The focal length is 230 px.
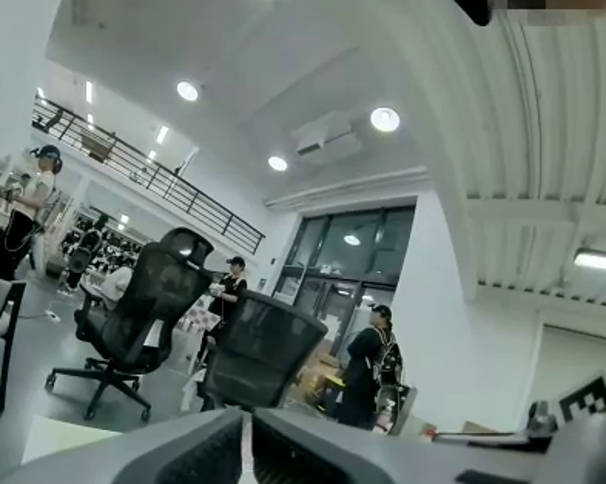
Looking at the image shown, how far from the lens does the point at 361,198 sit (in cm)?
595.1

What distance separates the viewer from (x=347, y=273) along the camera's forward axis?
538.0cm

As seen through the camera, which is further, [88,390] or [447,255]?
[447,255]

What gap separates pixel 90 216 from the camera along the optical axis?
4.09 metres

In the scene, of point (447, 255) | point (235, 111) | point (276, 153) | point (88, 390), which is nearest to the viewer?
point (88, 390)

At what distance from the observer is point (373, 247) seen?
538.2cm

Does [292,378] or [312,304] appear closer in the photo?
[292,378]

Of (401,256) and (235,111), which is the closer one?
(401,256)

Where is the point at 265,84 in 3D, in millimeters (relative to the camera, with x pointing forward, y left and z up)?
(4968, 662, 3614)

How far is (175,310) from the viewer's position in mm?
1138

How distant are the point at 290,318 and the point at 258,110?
5.94 m

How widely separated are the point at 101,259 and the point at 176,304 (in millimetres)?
4817

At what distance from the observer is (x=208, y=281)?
1.28 meters

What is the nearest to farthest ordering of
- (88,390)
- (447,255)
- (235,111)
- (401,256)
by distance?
(88,390) < (447,255) < (401,256) < (235,111)

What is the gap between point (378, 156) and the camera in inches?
223.83

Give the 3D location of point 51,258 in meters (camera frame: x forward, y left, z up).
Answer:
(2.949, 4.857, -0.030)

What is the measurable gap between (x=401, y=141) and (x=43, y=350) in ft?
20.85

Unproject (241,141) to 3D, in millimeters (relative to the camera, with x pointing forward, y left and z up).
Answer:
(6529, 1653, 2974)

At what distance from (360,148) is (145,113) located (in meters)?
5.40

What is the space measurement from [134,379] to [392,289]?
4529mm

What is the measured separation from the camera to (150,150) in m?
5.36

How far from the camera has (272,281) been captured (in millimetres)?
6301

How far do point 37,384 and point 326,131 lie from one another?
5965 millimetres
